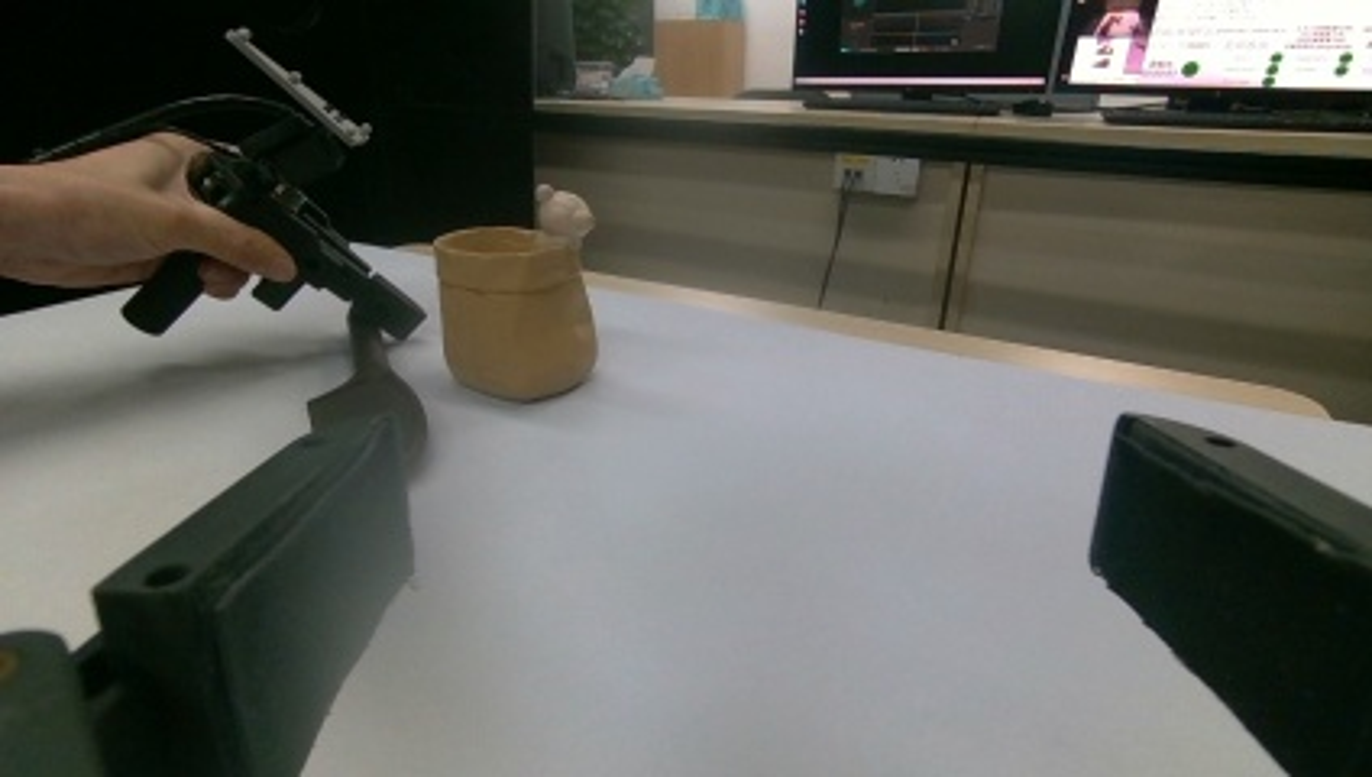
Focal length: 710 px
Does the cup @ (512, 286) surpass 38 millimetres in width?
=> yep
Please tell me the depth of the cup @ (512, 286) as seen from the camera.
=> approx. 0.348 metres
